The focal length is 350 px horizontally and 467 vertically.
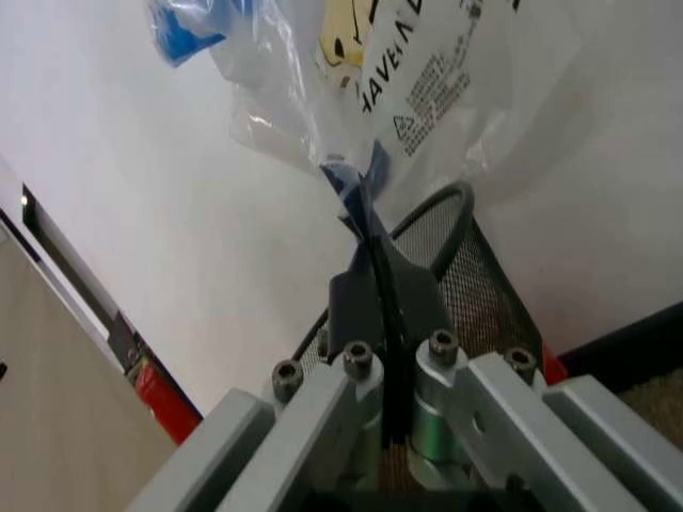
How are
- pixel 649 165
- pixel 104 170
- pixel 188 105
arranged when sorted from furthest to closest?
pixel 104 170 > pixel 188 105 > pixel 649 165

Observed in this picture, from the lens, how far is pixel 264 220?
1.731 feet

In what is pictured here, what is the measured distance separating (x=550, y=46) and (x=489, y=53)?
0.049 m

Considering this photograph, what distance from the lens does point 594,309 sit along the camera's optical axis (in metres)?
0.362

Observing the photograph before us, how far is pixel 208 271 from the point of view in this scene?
25.22 inches

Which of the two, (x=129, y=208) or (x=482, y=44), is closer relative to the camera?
(x=482, y=44)

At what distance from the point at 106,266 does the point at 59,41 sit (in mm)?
379

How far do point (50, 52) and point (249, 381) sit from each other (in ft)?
1.880

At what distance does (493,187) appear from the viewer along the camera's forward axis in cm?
36.1

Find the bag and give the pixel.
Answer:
(427,74)

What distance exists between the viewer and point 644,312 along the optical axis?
0.341m

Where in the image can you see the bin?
(475, 277)

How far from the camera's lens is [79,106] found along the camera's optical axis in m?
0.619

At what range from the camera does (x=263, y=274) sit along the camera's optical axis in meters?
0.577

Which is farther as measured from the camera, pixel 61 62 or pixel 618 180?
pixel 61 62

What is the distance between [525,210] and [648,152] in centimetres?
10.0

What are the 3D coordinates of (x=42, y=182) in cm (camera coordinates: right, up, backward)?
(-68.5, 13.2, -79.2)

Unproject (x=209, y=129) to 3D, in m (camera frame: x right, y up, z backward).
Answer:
(-0.189, 0.142, -0.506)

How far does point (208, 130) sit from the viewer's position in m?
0.509
